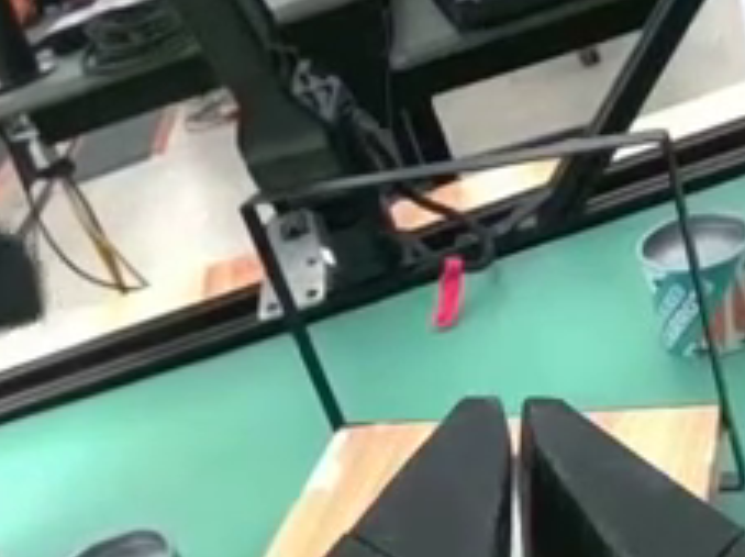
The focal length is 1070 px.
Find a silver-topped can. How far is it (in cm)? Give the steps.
Location: (723, 308)
Edge pixels: (691, 219), (720, 351)
Apparent size = sqrt((720 - 691)^2 + (351 - 219)^2) = 135 px
Actual size: about 7.5 cm
Distance from the camera = focal length * actual size / apparent size = 1070 * 7.5 / 135 = 59.4 cm
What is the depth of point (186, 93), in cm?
111.6
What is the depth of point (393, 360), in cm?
68.9
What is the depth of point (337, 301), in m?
0.776
